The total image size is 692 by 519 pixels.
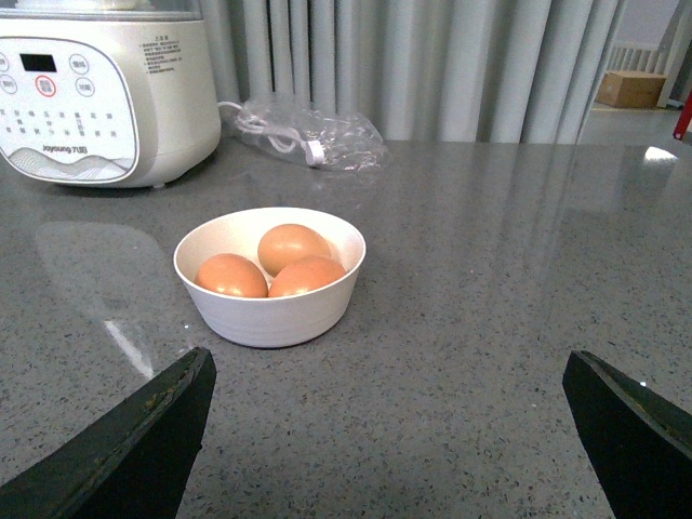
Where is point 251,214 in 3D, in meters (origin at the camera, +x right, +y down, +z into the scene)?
(-0.070, -0.037, 0.316)

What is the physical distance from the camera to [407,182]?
0.522 metres

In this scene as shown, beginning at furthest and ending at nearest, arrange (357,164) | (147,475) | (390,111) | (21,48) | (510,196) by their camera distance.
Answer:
1. (390,111)
2. (357,164)
3. (510,196)
4. (21,48)
5. (147,475)

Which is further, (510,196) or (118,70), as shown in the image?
(510,196)

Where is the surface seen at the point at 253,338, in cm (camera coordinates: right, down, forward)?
(-5.4, 4.3, 24.7)

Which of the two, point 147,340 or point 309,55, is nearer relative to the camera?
point 147,340

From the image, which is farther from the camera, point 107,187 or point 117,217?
point 107,187

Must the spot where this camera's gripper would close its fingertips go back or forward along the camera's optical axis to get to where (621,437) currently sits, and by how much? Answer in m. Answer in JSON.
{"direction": "back", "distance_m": 0.019}

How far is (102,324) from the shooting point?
0.911 ft

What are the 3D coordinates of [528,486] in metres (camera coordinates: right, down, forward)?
(0.080, 0.097, 0.188)

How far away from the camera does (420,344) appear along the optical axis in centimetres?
26.7

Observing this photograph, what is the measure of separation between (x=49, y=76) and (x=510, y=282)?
0.437 m

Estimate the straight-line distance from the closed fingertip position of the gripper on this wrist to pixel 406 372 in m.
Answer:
0.152

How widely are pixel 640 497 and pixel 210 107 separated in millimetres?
538

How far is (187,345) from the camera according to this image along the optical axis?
0.857 feet

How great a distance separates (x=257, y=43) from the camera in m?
0.612

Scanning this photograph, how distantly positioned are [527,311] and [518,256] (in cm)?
8.2

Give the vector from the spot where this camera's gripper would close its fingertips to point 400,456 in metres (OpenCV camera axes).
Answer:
(0.017, 0.067, 0.099)

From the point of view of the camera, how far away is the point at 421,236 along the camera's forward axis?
1.294 feet

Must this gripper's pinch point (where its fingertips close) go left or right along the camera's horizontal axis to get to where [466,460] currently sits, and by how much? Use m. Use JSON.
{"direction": "right", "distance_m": 0.048}

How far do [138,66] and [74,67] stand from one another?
0.053m

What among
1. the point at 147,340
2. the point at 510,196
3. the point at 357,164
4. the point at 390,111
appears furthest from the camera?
the point at 390,111

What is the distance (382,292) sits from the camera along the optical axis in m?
0.314

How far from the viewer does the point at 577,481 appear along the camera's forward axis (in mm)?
190

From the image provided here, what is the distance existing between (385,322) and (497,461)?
11.0 cm

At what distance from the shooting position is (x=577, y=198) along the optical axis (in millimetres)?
486

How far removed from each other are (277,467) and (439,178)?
41.9 cm
